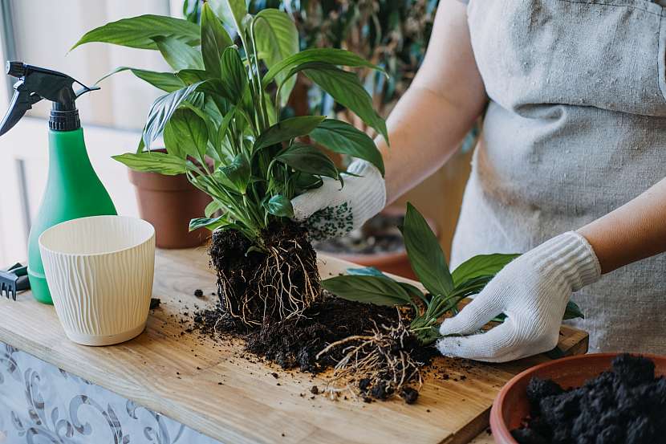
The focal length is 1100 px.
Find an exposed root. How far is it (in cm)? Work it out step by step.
Pixel: (269, 279)
Edges: (218, 294), (316, 264)
Span in the image = √((316 − 218)² + (294 − 264)²) = 102 px
True span ≈ 11.5 cm
Depth = focal length × true span / span in the image = 1100 × 11.5 / 102 = 124.0 cm
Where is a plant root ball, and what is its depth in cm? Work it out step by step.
Pixel: (377, 364)
Edges: (318, 358), (428, 359)
Span in the image = √((428 − 318)² + (359 − 358)²) = 110 px
True span ≈ 11.5 cm
Depth = focal length × true span / span in the image = 1100 × 11.5 / 110 = 115.0 cm
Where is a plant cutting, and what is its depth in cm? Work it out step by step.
Pixel: (419, 319)
Edges: (332, 389), (493, 254)
Span in the image = √((493 − 332)² + (389 − 254)²) = 210 px
True span ≈ 23.6 cm
Depth = focal length × true span / span in the image = 1100 × 23.6 / 210 = 123.6 cm
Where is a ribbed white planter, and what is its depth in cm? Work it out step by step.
Pixel: (100, 277)
Edges: (94, 216), (107, 344)
Span in the image = √((107 − 94)² + (344 − 216)²) = 129 px
True span ≈ 13.9 cm
Depth = focal length × true span / span in the image = 1100 × 13.9 / 129 = 118.5 cm
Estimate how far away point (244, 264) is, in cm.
123.5
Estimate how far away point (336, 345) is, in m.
1.180
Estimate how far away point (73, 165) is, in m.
1.270
